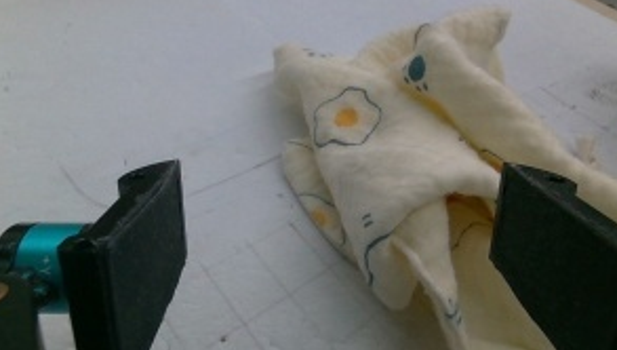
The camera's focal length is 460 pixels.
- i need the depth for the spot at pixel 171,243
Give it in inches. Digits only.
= 3.6
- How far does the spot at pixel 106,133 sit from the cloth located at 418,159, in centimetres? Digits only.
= 13.3
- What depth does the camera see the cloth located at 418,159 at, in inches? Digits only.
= 6.2
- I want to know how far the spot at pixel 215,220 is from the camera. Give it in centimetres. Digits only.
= 17.8
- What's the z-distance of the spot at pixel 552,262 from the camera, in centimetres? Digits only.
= 8.0
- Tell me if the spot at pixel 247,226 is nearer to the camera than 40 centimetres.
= Yes
